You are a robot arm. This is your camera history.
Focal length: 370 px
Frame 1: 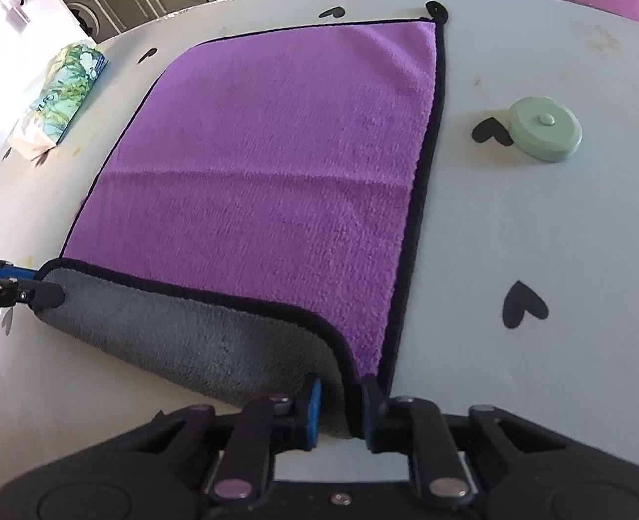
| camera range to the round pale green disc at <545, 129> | 18.8 centimetres |
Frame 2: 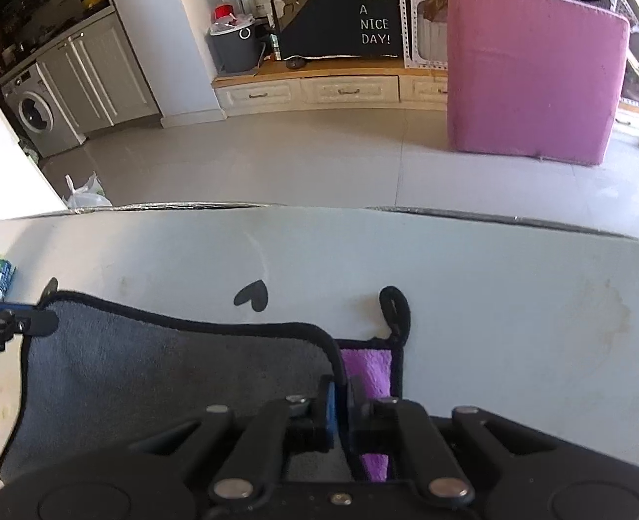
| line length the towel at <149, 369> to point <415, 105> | 179.0 centimetres |
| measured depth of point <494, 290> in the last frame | 23.9 centimetres |
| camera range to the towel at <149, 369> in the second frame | 24.2 centimetres |
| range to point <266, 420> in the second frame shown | 8.2 centimetres |
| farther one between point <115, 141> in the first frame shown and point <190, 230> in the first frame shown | point <115, 141> in the first frame shown |
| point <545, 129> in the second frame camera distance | 128.6 centimetres |
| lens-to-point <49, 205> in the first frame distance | 33.0 centimetres |
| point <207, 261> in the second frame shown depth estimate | 30.5 centimetres |
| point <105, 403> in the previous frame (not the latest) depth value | 20.8 centimetres |
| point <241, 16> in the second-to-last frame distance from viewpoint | 37.5 centimetres |
